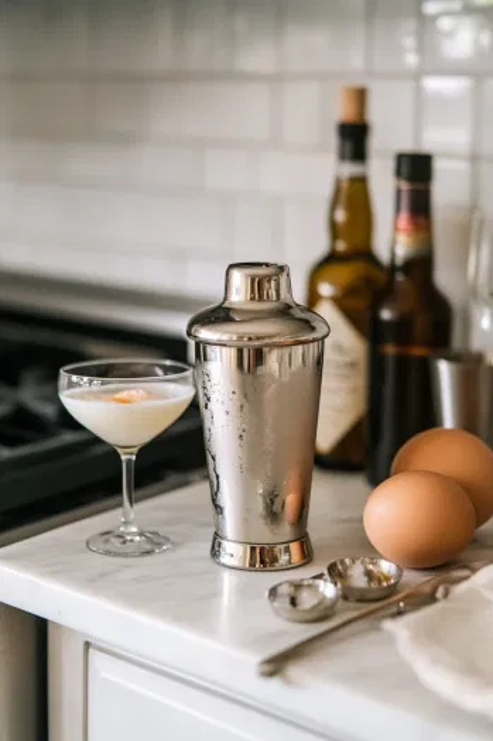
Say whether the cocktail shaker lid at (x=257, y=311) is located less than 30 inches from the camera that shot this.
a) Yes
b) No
b)
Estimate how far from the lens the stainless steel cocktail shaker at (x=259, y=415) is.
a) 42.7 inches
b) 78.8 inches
a)
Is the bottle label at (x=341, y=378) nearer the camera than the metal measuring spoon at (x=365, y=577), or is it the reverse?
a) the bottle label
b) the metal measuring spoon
b)
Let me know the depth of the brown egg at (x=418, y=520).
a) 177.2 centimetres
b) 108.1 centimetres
b)
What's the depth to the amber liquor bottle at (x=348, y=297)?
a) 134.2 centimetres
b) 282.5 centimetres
a)
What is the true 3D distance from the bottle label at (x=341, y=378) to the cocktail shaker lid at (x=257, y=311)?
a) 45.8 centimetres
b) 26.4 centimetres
b)
